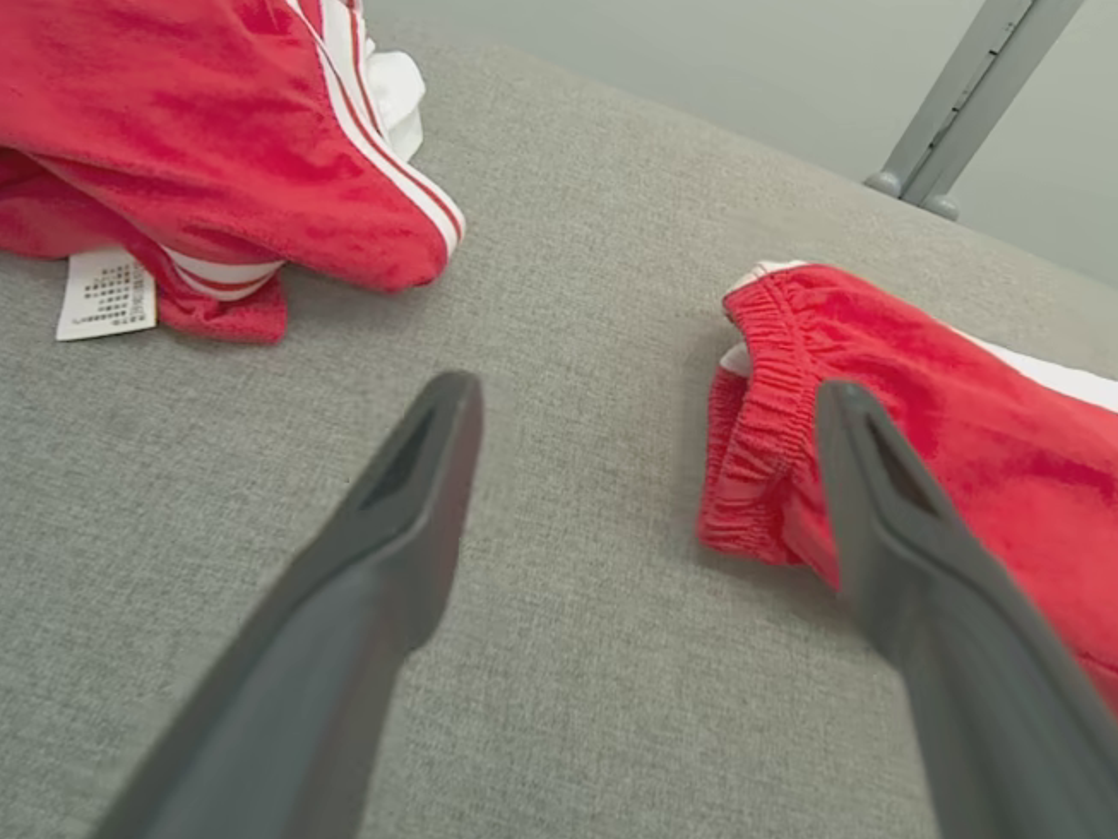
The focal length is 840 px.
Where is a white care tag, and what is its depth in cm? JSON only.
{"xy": [110, 303], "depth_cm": 23.0}
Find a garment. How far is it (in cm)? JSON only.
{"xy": [86, 89], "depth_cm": 21.2}
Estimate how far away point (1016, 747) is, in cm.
6.4
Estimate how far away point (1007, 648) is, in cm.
7.1
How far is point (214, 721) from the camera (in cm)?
6.0
